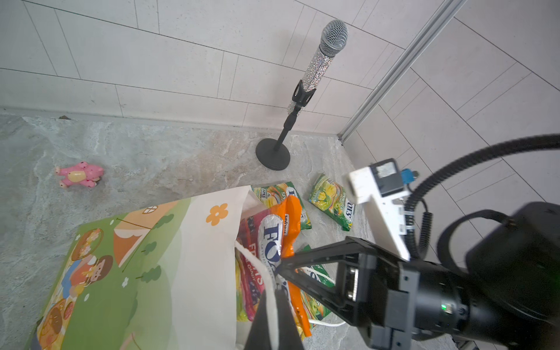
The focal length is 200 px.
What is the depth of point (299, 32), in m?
0.478
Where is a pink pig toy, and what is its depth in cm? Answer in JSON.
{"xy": [82, 174], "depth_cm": 36.3}
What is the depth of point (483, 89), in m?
0.490
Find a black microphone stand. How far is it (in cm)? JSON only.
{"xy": [273, 153], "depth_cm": 59.7}
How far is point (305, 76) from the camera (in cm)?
44.6
